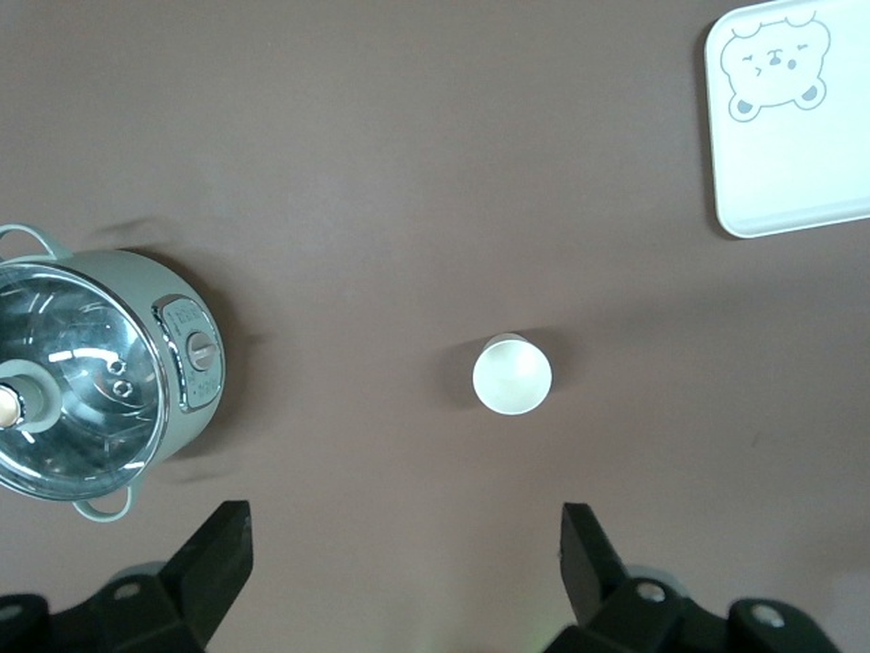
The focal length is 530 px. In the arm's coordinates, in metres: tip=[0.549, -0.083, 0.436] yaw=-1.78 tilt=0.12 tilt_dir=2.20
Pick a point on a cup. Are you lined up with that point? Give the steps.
Cup: pixel (511, 377)
Going straight down, the gripper lands at: (460, 319)
Error right in the picture: about 0.053 m
Error up in the picture: about -0.044 m
Picture right, in the arm's axes = (cos(yaw), sin(yaw)) = (cos(-1.78), sin(-1.78)) = (-0.208, -0.978)
Picture up, in the arm's axes = (-sin(yaw), cos(yaw)) = (0.978, -0.208)
Move = error right * picture right + error up * picture up = 0.053 * (-0.208, -0.978) + (-0.044) * (0.978, -0.208) = (-0.054, -0.043) m
Goal = tip + move = (0.549, -0.083) + (-0.054, -0.043) = (0.495, -0.126) m
Distance to move = sqrt((-0.054)^2 + (-0.043)^2) = 0.069 m
Lined up (within 0.02 m)? 0.069 >= 0.02, so no
